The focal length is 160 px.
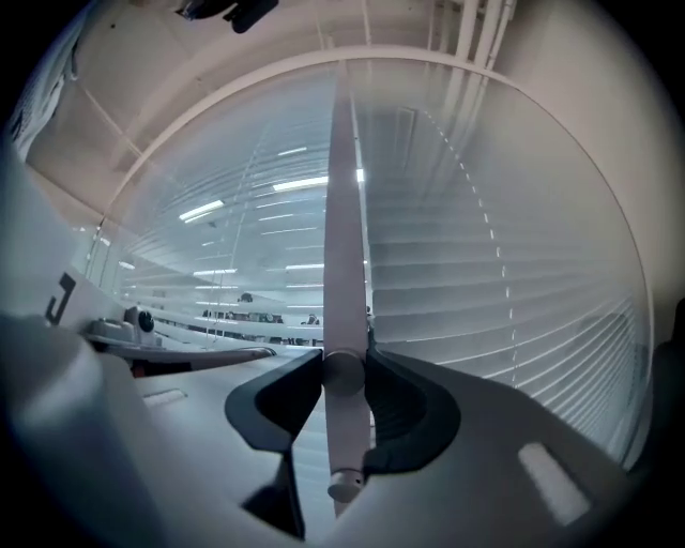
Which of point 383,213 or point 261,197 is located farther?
point 261,197

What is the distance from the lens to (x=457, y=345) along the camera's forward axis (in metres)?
0.125

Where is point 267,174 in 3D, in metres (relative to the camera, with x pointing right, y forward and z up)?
(-0.128, 0.231, 0.161)

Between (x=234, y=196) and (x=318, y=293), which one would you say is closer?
(x=318, y=293)

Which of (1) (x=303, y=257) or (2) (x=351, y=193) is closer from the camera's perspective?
(2) (x=351, y=193)

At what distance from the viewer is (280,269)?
17.8cm

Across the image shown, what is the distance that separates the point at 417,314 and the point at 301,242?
0.479 feet

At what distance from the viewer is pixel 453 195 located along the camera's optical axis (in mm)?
171

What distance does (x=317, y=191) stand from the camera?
0.203 meters

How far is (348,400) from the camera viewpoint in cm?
9.7

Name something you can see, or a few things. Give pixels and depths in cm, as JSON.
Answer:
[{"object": "pale blind wand", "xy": [345, 322], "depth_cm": 11.0}]

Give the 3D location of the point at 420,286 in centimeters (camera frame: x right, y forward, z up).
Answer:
(7.3, 14.6, -1.4)

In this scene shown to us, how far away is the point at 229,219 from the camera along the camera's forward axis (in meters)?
0.216

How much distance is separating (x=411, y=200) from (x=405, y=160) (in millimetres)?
77

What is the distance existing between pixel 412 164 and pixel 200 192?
409mm

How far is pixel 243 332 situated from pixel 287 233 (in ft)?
0.421

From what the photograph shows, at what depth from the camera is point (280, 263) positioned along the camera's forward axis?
180mm

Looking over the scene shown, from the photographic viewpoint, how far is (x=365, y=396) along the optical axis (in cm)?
9.7
